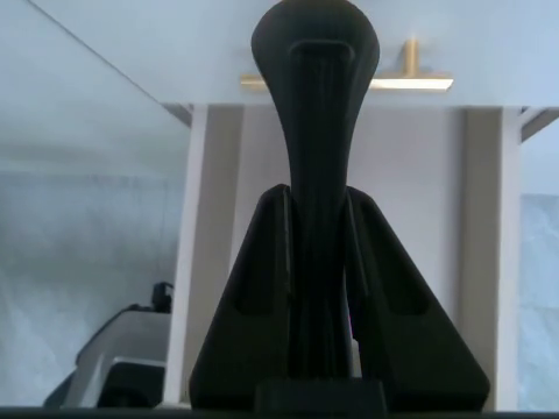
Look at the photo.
- 90 cm — is the drawer at (196, 233) closer than that to the camera?
= yes
